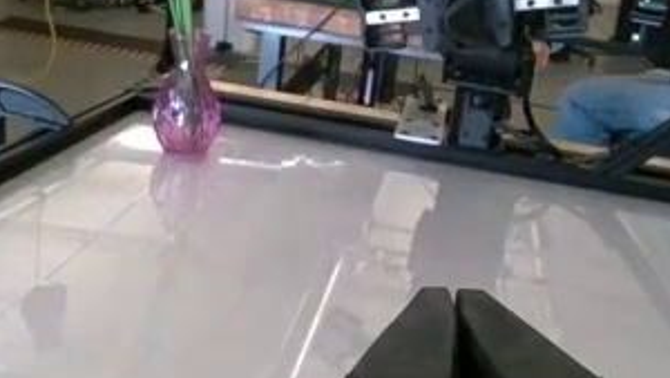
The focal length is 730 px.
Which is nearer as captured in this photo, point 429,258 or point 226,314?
point 226,314

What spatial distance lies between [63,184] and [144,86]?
0.827ft

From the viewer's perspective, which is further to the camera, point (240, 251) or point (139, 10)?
point (139, 10)

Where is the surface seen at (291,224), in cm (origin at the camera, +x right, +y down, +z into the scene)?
(-3.2, 2.8, 56.5)

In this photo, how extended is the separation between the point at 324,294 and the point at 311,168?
23.4cm

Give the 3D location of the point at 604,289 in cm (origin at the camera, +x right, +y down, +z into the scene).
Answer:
(19.9, 7.4, 51.9)

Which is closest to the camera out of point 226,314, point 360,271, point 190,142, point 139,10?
point 226,314

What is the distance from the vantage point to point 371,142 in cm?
75.8

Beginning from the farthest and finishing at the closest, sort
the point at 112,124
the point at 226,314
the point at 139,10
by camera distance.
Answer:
1. the point at 139,10
2. the point at 112,124
3. the point at 226,314

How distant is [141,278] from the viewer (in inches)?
18.45

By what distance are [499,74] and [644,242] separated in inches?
8.61

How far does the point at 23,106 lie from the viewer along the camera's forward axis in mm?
661

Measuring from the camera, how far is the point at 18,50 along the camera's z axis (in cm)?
439.6

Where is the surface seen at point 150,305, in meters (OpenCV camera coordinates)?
(-0.108, 0.069, 0.438)

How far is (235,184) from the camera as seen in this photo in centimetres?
63.2

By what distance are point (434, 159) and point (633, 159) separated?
0.662 ft

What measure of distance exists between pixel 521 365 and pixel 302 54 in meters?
2.048

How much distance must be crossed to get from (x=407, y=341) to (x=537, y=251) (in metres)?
0.511

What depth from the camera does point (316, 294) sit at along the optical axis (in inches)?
18.58

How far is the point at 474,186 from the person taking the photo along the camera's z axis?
0.694 m

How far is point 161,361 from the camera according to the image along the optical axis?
389 millimetres

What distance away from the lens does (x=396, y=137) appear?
2.478 ft

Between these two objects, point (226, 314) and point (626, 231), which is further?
point (626, 231)
